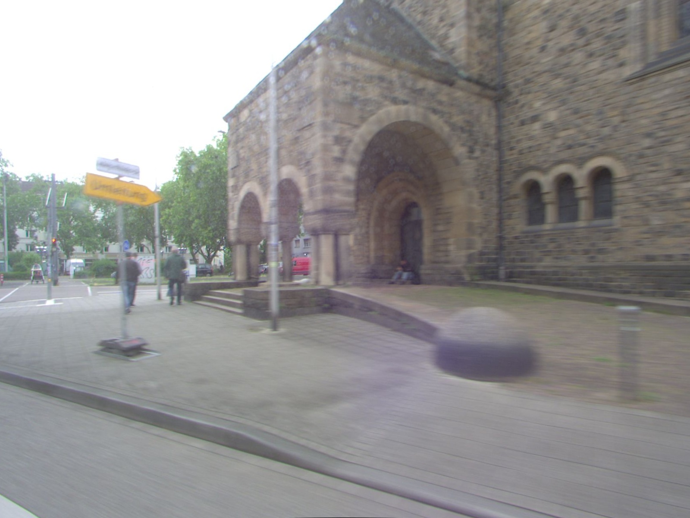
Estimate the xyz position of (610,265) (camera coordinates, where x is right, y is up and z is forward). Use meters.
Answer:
(7.27, -0.18, 11.63)

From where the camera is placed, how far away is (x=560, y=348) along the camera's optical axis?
6112 millimetres

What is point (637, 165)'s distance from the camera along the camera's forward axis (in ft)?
36.7

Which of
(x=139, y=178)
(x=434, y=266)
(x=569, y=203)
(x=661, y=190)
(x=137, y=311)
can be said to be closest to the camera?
(x=139, y=178)

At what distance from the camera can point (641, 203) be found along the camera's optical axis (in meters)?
11.1

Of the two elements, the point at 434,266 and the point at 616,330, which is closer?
the point at 616,330

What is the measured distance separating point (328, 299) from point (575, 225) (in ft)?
25.8

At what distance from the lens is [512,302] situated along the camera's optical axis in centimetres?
1050

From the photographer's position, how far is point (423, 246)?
1586cm

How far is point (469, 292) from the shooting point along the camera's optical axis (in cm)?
1230

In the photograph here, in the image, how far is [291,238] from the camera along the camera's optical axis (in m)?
13.7

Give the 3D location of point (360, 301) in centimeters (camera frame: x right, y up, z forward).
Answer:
(35, -89, 930)

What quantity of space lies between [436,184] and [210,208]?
51383mm

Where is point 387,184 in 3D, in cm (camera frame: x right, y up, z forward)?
(168, 287, 1705)

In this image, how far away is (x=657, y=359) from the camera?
220 inches

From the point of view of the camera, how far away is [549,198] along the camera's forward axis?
1325 cm

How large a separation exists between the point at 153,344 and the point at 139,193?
2.49 m

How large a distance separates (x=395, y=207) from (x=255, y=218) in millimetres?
5645

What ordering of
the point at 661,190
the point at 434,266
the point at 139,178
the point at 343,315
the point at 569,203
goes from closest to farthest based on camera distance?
1. the point at 139,178
2. the point at 343,315
3. the point at 661,190
4. the point at 569,203
5. the point at 434,266

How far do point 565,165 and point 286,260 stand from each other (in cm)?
895

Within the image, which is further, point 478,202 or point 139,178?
point 478,202

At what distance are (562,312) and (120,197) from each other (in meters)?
8.84

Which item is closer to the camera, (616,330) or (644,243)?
(616,330)
